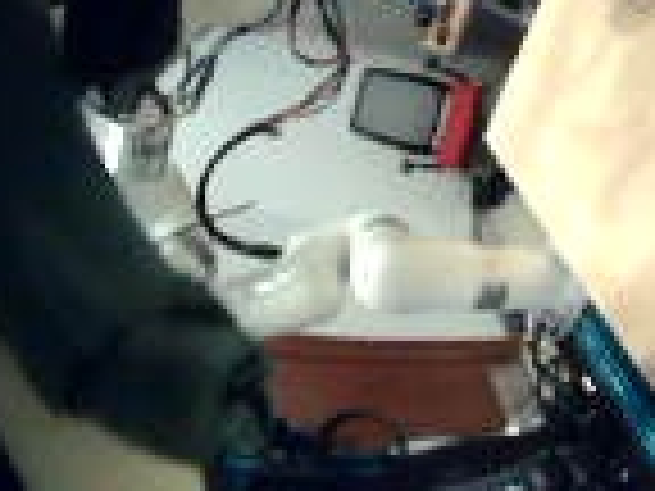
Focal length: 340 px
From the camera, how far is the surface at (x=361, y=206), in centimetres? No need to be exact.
About 217cm
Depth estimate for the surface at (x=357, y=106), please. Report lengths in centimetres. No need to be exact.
About 195cm
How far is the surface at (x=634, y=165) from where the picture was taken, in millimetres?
About 260mm
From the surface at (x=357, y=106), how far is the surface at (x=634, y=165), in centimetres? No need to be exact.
About 183cm
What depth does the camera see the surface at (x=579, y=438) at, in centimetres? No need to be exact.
About 41cm
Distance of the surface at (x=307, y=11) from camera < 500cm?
Yes
